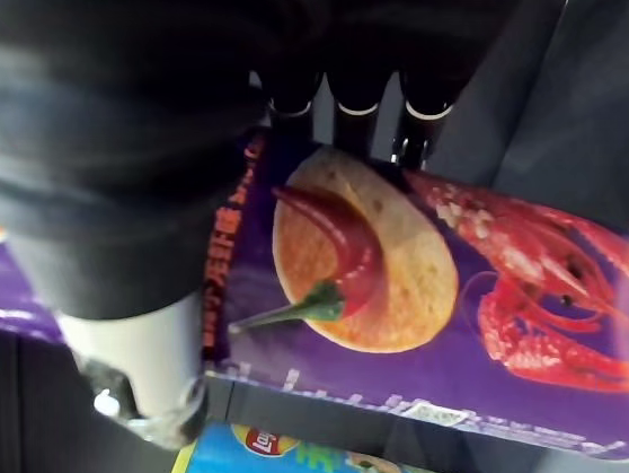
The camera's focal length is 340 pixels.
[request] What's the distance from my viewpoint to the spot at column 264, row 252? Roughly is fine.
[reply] It's about 8cm away.
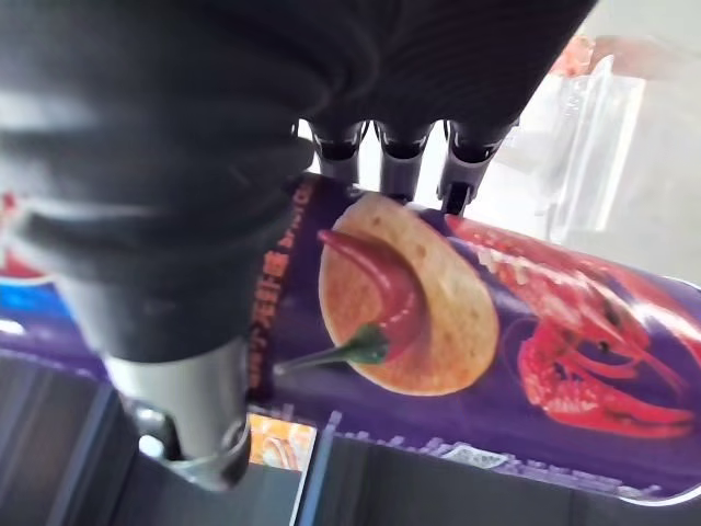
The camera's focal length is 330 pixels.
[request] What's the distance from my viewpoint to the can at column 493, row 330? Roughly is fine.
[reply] It's about 9cm away.
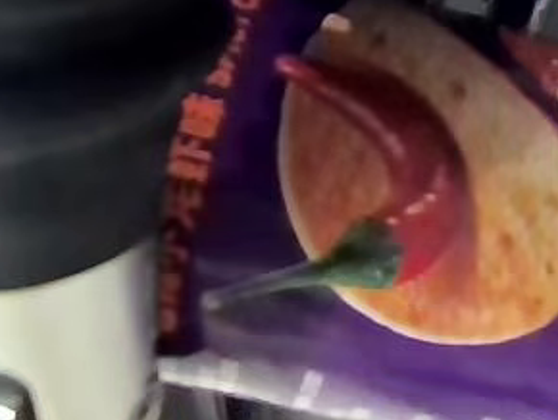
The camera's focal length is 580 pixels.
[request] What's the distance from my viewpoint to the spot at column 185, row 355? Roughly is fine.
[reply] It's about 9cm away.
